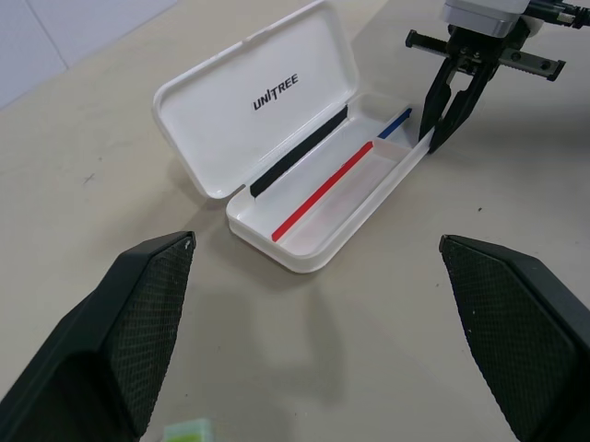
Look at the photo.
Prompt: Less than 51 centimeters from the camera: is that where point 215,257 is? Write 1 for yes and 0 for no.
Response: 1

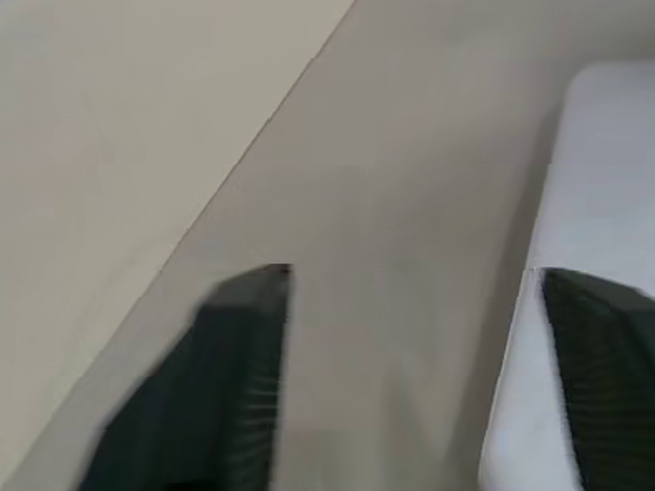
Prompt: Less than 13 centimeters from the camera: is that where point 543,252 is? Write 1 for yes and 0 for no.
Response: 0

